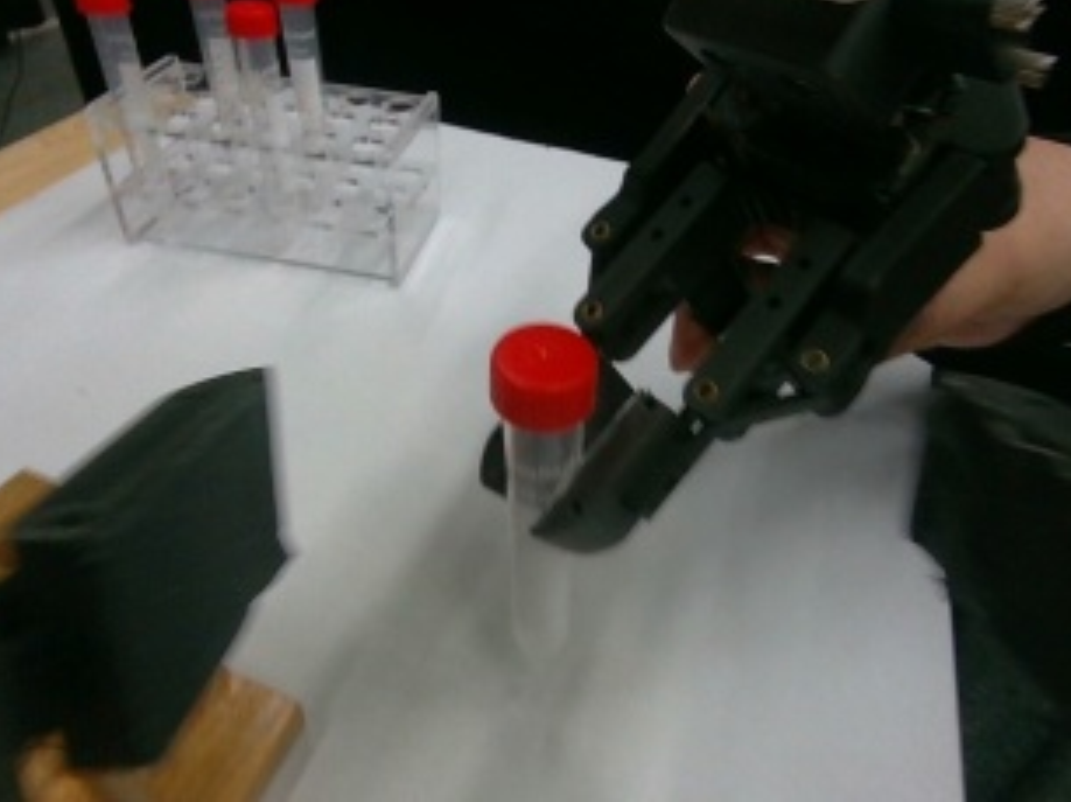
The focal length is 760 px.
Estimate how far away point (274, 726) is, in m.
0.21
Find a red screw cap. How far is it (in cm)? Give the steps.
Pixel: (544, 362)
Edges: (491, 376), (596, 376)
Span in pixels = 596 - 491 = 105 px
Actual span ≈ 2.1 cm
Depth = focal length · actual span / span in pixels = 760 · 2.1 / 105 = 15.2 cm
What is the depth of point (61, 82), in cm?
201.4
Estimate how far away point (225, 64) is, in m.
0.40
